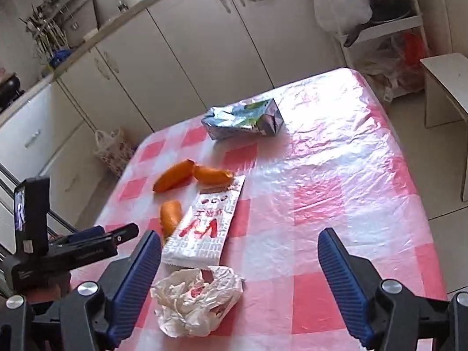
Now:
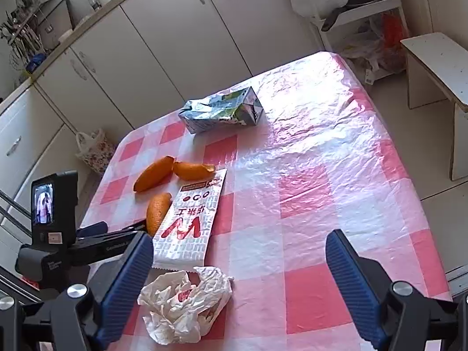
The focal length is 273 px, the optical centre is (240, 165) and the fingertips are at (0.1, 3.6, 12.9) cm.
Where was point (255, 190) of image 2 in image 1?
[270, 197]
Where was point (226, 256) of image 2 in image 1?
[239, 258]
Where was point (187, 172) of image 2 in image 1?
[207, 176]
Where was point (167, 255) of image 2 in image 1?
[184, 253]
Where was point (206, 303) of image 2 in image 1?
[217, 300]
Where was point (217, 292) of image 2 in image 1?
[229, 290]
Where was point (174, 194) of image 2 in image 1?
[193, 197]
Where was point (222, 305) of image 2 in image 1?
[232, 303]
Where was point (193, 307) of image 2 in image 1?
[205, 302]
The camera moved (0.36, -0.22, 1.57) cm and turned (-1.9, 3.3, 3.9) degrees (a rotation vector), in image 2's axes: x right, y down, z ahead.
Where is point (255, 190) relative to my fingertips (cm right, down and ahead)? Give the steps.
Match in image 1: (270, 197)
Lens distortion: small
With the camera's turn undone = (270, 197) rotated by (1.9, -3.3, -3.9) degrees = (256, 186)
Disparity in y = 186 - 190 = -4 px, too small to triangulate
Depth: about 30.9 cm
Right of the camera = (x - centre x) * depth / focal length = (255 - 240) * 30.9 / 273 = 1.7 cm
Down from the camera = (y - centre y) * depth / focal length = (190 - 165) * 30.9 / 273 = 2.8 cm
Offset = (right, down, depth) - fingertips = (1.7, 2.8, 30.9) - (0.1, 3.6, 12.9) = (1.6, -0.8, 18.0) cm
Between the fingers? no
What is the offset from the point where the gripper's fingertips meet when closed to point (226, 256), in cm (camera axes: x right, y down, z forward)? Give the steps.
Match in image 1: (239, 258)
Lens distortion: small
With the camera's turn undone = (239, 258) rotated by (1.9, -3.3, -3.9) degrees = (229, 249)
Disparity in y = 249 - 256 = -7 px, too small to triangulate
Depth: about 26.1 cm
Right of the camera: about -1.4 cm
Down from the camera: about 9.1 cm
Offset = (right, down, depth) - fingertips = (-1.4, 9.1, 26.1) - (0.1, 3.6, 12.9) = (-1.5, 5.5, 13.2) cm
Between the fingers? no
